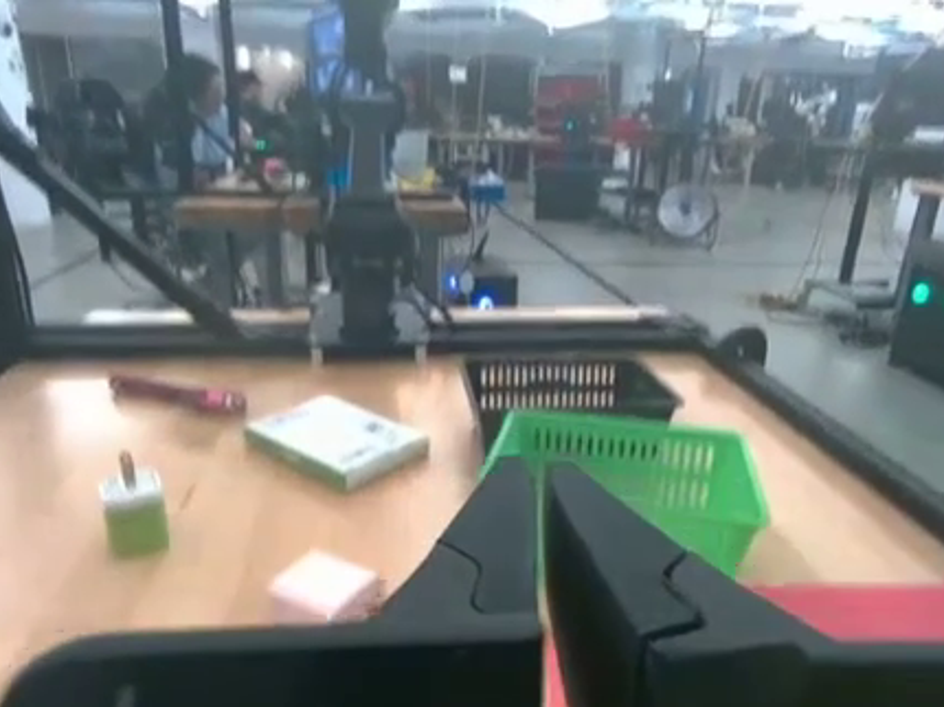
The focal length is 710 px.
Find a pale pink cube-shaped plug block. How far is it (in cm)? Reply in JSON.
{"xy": [326, 591], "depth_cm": 34.4}
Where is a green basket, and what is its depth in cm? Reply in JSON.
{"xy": [677, 470], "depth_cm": 46.7}
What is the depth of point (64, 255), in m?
3.650
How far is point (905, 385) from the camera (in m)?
3.218
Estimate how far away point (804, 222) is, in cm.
492.3
